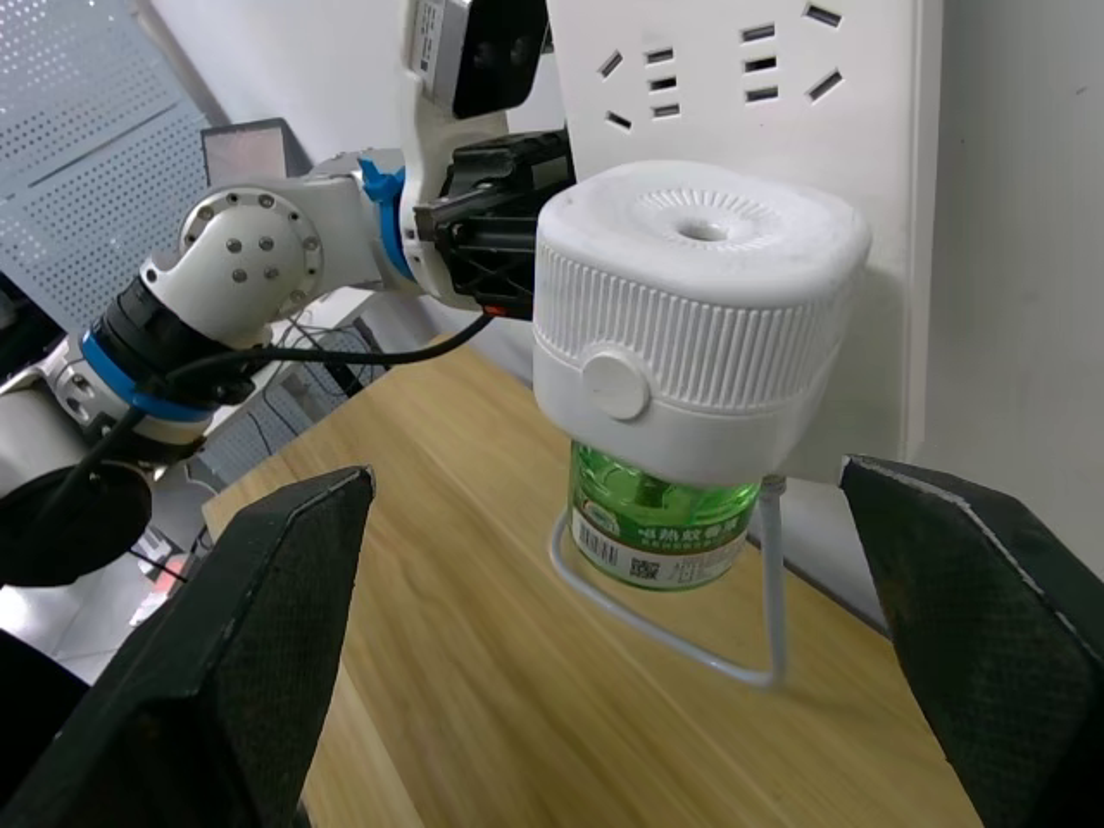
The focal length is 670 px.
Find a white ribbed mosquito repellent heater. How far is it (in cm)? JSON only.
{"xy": [696, 283], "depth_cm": 10.1}
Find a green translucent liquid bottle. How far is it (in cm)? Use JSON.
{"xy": [652, 533], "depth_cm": 15.5}
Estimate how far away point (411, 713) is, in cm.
39.3
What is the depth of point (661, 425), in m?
0.11
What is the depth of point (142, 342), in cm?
27.2
